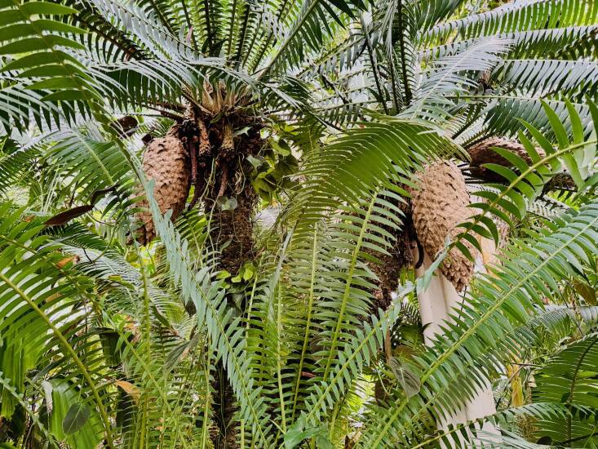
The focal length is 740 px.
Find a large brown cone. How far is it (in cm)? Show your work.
Location: (444, 218)
Edges: (434, 164), (458, 290)
Size in the image = √((458 - 434)² + (290 - 164)²) = 128 px
True size ≈ 40.0 cm
Depth = focal length × true size / size in the image = 740 × 40.0 / 128 = 231.2 cm
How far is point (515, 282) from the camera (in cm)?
199.7
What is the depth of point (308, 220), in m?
2.247
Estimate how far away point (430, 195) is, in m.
2.325
